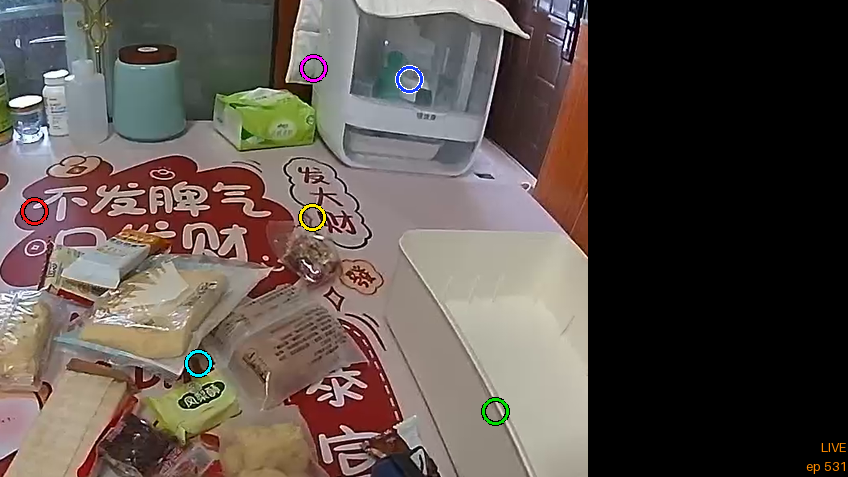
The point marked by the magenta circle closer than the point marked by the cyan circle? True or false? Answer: False
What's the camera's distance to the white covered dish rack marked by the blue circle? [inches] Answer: 26.6 inches
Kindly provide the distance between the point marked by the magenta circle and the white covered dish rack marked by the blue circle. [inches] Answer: 6.3 inches
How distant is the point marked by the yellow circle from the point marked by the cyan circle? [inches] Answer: 11.1 inches
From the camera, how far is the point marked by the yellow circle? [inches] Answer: 23.7 inches
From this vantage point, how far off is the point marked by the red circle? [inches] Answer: 21.0 inches
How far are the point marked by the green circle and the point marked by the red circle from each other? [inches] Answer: 20.7 inches
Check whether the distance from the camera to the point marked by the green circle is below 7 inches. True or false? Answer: False
